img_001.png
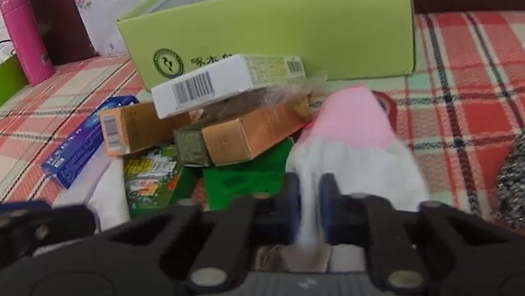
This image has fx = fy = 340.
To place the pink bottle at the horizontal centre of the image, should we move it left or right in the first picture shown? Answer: right
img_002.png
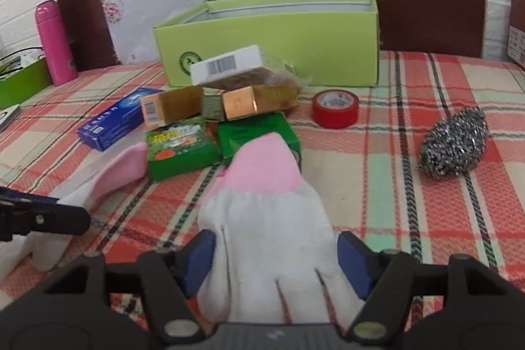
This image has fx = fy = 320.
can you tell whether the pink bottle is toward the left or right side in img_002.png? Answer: left
